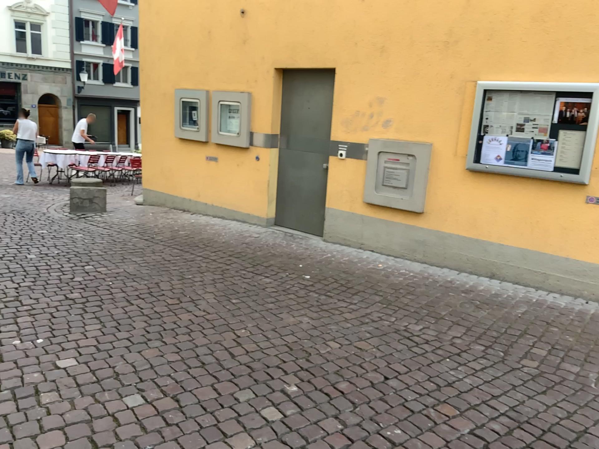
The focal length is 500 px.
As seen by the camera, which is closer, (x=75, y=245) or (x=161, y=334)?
(x=161, y=334)

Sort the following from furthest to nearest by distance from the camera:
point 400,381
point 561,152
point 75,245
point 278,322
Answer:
point 75,245, point 561,152, point 278,322, point 400,381

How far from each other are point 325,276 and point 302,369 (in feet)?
5.90

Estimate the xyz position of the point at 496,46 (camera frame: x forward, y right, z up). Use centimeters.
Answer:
(453, 183, 162)

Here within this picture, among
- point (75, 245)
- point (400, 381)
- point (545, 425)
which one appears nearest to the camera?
point (545, 425)

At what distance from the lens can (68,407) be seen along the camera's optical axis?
2.27 meters

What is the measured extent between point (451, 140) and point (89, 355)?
3.84 m

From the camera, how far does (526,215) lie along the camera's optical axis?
4.53 metres

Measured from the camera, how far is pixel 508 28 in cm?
444

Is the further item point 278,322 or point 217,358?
point 278,322

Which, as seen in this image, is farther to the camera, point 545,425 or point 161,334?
point 161,334

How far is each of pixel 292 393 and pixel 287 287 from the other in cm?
164

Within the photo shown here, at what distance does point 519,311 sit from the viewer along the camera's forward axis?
382 centimetres

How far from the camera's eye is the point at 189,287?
3.95 meters

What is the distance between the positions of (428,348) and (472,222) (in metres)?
2.14

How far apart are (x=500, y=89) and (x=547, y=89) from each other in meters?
0.40

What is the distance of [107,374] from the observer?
2570 millimetres

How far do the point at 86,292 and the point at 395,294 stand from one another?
240cm

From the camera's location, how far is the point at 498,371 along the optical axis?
289 cm

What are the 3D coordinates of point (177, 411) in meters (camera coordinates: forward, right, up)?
(2.30, -0.54, -0.86)

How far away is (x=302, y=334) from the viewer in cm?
321

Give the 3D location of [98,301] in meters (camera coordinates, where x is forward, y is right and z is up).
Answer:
(3.53, -1.39, -0.54)

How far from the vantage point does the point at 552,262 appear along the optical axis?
14.6 ft
